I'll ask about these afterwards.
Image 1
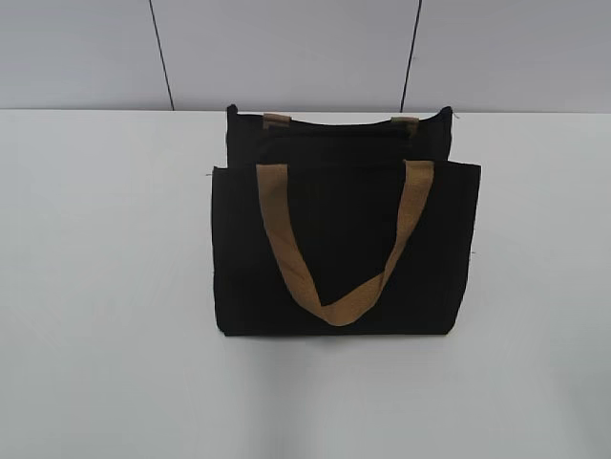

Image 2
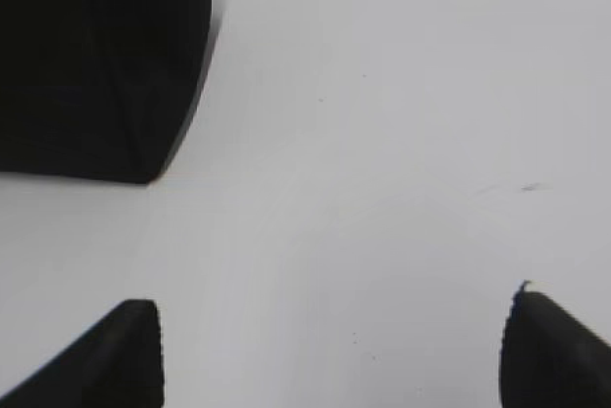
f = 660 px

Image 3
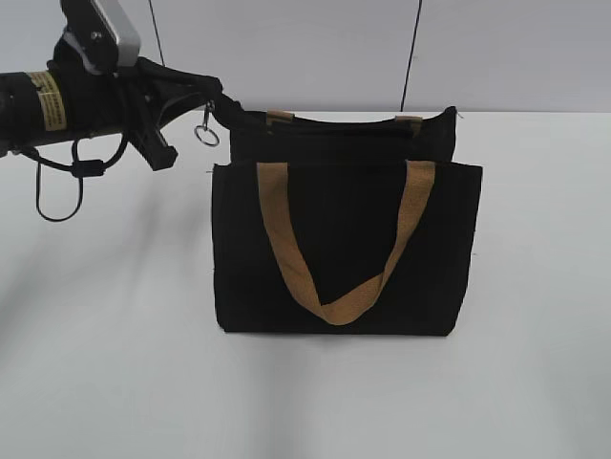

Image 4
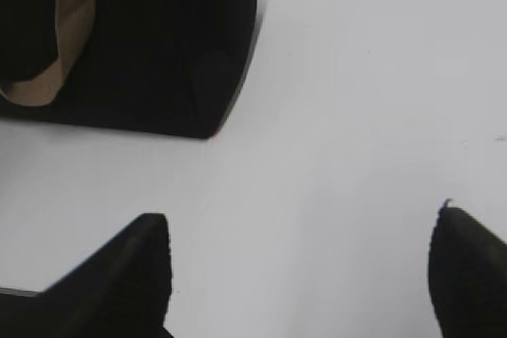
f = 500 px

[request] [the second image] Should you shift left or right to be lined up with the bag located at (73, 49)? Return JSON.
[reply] {"answer": "left"}
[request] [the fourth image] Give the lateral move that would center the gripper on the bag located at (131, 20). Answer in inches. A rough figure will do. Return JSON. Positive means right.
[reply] {"right_in": -4}
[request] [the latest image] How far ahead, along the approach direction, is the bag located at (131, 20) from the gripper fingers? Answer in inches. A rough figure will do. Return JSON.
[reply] {"answer_in": 10}
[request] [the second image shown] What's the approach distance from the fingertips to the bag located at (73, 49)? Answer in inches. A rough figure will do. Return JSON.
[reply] {"answer_in": 9}
